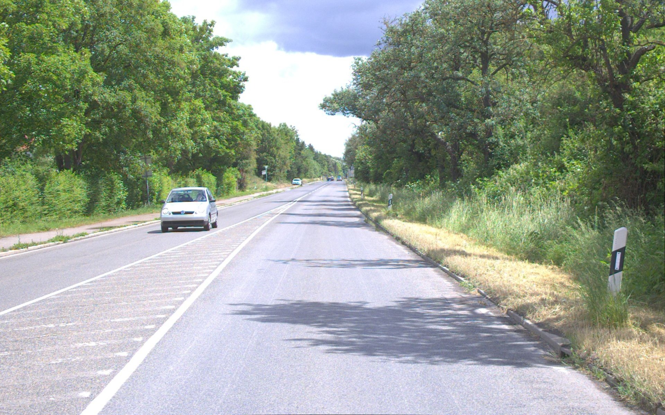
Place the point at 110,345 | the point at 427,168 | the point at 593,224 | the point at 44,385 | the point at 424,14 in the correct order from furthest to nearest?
the point at 427,168
the point at 424,14
the point at 593,224
the point at 110,345
the point at 44,385

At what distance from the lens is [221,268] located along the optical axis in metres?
21.3

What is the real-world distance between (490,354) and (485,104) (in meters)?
34.8

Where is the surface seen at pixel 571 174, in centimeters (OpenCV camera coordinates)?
(622, -73, 3063)

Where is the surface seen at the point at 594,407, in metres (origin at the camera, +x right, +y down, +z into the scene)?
(1.85, 1.42, 8.31)

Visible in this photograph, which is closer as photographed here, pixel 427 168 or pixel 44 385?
pixel 44 385

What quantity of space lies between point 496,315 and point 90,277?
8.40 meters

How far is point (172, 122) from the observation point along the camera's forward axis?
58871 millimetres

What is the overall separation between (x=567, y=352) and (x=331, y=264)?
12069 mm

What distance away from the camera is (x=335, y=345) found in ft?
37.1

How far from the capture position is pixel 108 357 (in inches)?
412

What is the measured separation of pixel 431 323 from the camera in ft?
43.6

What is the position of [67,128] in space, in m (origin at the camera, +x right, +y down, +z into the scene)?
(-10.75, -3.06, 48.53)

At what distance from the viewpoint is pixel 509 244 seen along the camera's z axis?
2668 cm

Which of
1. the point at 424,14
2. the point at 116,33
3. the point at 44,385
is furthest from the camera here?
the point at 116,33

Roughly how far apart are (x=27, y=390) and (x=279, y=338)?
3395mm

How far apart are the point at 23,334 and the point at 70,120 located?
3455 cm

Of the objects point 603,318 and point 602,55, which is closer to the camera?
point 603,318

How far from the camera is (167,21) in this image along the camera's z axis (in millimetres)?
61430

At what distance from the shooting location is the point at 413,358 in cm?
1062

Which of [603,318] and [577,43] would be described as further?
[577,43]

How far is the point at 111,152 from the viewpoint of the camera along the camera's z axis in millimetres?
57620

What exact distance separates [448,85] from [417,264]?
21132 millimetres
